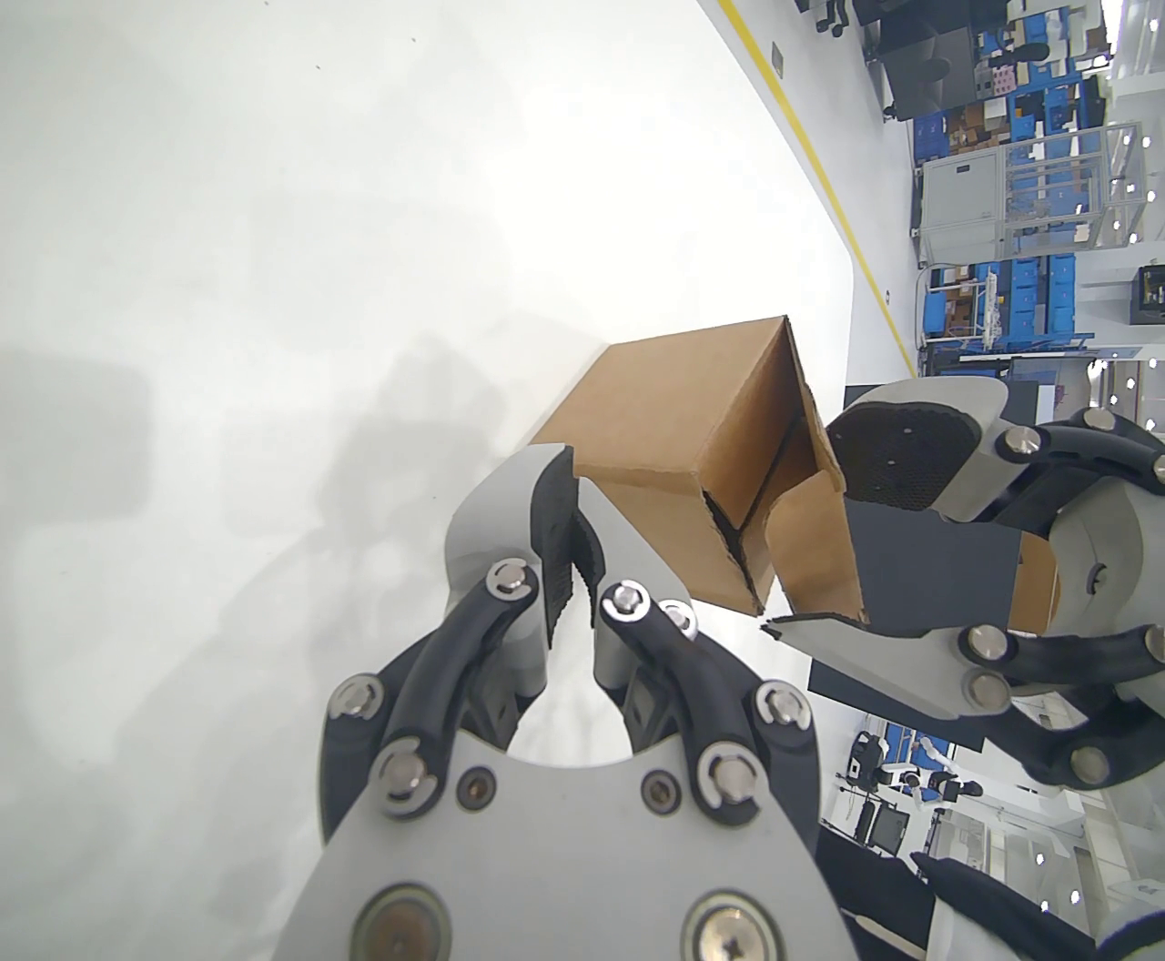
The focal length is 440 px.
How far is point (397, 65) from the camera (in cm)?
12.5
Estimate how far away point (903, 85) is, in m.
2.993
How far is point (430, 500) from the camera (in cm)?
14.7
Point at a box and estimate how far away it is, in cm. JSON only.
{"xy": [702, 435], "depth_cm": 13.1}
